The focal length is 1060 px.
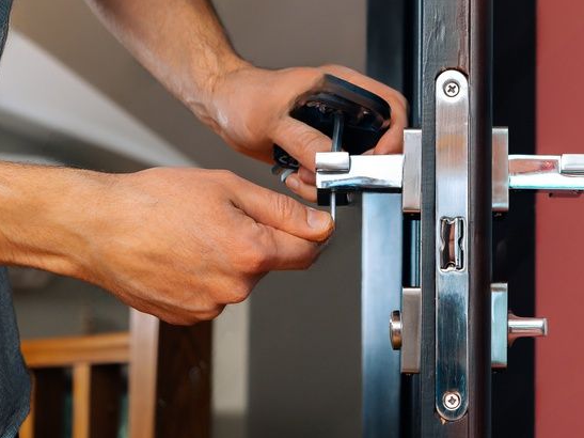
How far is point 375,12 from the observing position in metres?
1.17

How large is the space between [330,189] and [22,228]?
0.19 metres

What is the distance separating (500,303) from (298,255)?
0.42 feet

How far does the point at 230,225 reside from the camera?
0.57 metres

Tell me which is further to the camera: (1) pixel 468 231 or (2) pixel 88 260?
(2) pixel 88 260

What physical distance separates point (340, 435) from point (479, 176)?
942 millimetres

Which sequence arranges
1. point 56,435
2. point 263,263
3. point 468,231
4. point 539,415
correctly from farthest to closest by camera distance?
point 56,435
point 539,415
point 263,263
point 468,231

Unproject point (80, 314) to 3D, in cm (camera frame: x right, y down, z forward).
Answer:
(-39, 18, 194)

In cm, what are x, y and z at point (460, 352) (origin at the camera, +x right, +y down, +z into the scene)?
(7, 6, 46)

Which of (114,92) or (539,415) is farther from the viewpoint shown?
(114,92)

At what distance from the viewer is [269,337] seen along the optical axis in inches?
59.3

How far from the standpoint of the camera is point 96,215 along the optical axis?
1.92 ft

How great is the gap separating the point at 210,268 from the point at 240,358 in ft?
3.27

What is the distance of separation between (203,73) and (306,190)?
22 centimetres

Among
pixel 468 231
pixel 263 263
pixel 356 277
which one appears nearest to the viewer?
pixel 468 231

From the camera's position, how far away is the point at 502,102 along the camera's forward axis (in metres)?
0.94

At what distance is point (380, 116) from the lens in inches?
26.6

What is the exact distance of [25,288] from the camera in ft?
6.63

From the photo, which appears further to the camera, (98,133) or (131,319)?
(98,133)

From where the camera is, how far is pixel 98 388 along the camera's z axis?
1674 millimetres

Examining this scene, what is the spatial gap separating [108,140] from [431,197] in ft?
4.61

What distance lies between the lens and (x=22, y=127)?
200 centimetres

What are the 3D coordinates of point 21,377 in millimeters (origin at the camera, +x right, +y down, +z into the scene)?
(-223, 131, 860)
